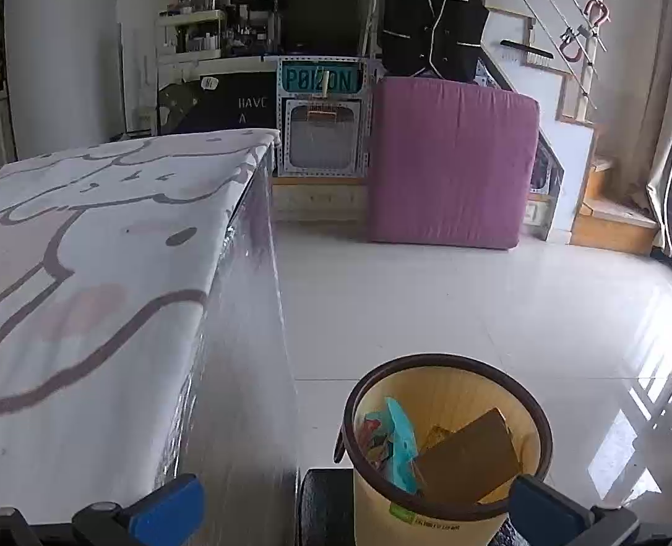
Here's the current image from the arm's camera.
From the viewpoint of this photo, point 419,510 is 0.4 m away.
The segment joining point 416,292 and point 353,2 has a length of 1.6 m.
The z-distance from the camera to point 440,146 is 1.9 m.
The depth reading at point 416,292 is 1.7 m.
